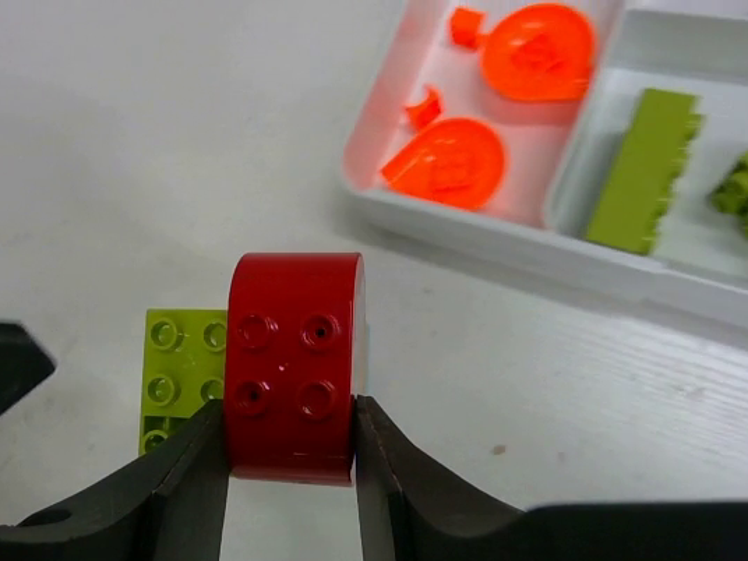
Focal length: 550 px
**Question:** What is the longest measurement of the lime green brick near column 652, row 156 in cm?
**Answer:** 6.2 cm

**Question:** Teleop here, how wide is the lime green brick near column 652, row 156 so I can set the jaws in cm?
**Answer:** 2.1 cm

